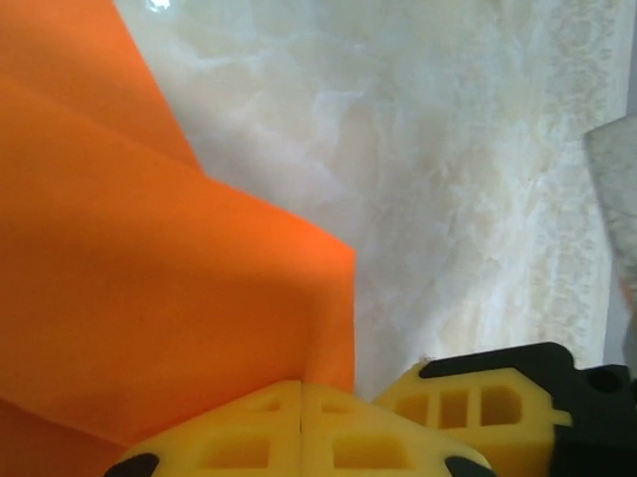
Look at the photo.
What depth would a depth sensor at the camera report for the orange paper sheet at pixel column 106, row 244 in centimetres? A rough figure will do. Say it as you would aloud. Answer: seven centimetres
Distance between the orange paper sheet at pixel column 106, row 244 and pixel column 189, row 106 please
(in centimetres) A rough figure will do. Say it as you would aloud. Answer: three centimetres
Give an estimate of the distance between pixel column 517, row 93 and pixel column 439, row 234. (in centimetres) A rough figure will do. Say it as you would aloud. Answer: ten centimetres
What's the straight distance from pixel column 425, row 67 over to pixel column 12, row 430 in centimetres? A rough figure will do. Say it as you would aloud. Answer: fifteen centimetres
Work out how far pixel column 127, row 6 is from the camera's viewpoint. (in centimetres) A rough figure will do. Say it as you would aloud. Answer: eight centimetres
Camera distance of pixel column 189, row 106 in centimetres? A rough figure will do. Say it as you would aloud. Answer: nine centimetres
Who's closer to the camera, pixel column 12, row 430 or pixel column 425, row 67? Answer: pixel column 12, row 430
